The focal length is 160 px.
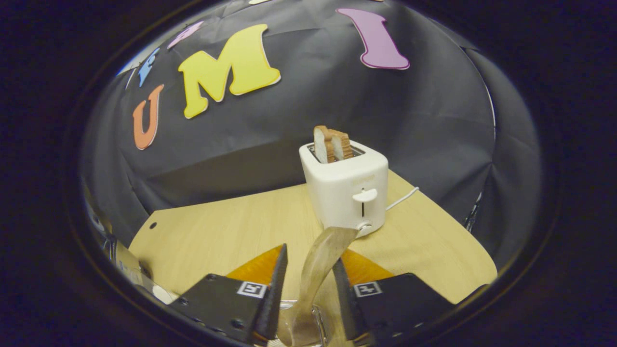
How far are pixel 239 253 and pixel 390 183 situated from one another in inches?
17.36

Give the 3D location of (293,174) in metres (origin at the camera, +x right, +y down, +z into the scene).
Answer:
(-0.039, -0.050, 0.484)

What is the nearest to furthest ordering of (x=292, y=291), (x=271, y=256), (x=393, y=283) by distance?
(x=393, y=283)
(x=271, y=256)
(x=292, y=291)

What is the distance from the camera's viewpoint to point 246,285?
69 millimetres

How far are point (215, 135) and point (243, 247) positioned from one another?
1.206 ft

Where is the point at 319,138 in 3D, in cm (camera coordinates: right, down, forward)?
(2.8, -11.5, 30.6)

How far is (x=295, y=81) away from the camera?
0.312 meters

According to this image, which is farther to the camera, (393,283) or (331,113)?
(331,113)

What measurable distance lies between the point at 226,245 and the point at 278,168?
0.288 metres

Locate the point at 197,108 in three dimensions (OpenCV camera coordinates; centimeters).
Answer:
(-34.3, -28.6, 34.9)

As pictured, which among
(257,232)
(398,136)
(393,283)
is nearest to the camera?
(393,283)

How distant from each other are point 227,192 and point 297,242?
0.362 m

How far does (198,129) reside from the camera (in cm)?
38.6

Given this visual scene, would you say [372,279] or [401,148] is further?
[401,148]

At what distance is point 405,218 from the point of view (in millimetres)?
288

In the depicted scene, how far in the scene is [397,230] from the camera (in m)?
0.267

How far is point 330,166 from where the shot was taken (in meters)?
0.234

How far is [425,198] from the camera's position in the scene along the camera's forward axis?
1.053 feet

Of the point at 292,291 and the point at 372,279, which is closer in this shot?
the point at 372,279

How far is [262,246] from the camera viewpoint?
1.003 feet

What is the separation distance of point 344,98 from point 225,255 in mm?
516

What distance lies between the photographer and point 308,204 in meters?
0.414

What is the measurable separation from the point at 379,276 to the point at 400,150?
0.482 m
